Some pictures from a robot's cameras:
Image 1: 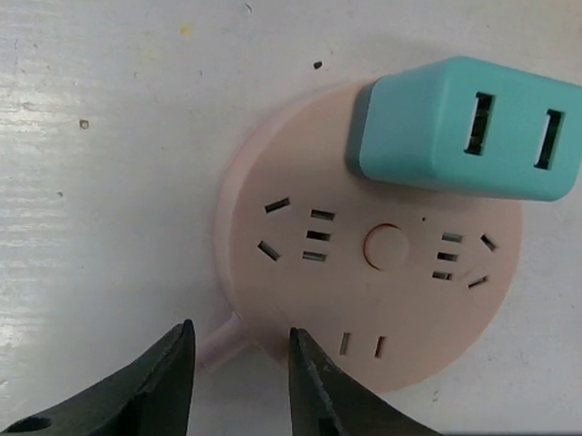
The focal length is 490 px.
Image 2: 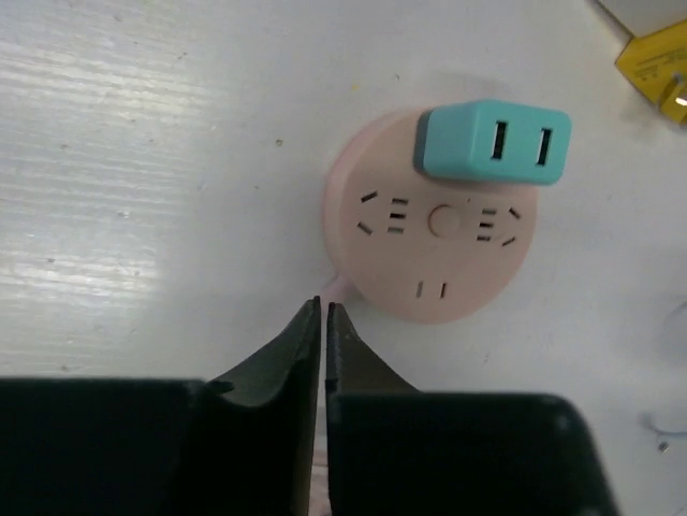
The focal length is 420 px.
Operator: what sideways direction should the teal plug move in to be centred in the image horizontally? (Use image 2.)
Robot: left
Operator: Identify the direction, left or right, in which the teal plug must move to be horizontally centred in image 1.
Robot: left
